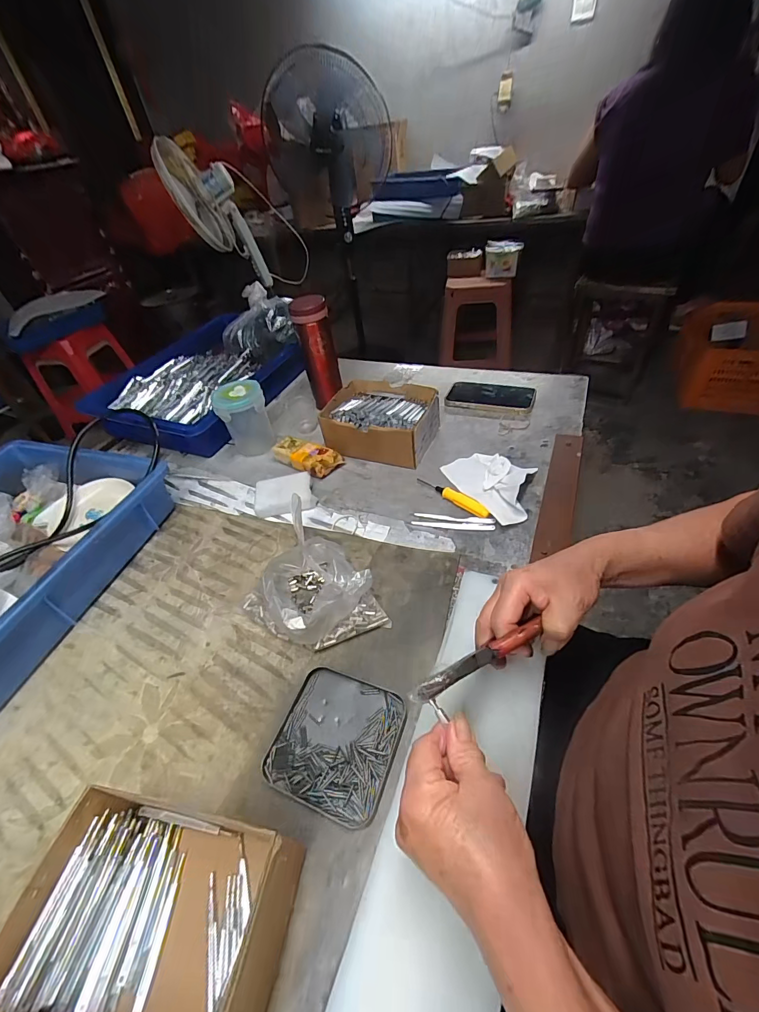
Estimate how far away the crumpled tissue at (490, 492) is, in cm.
53.8
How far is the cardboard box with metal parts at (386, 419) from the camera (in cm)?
63.0
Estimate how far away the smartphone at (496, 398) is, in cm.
69.2
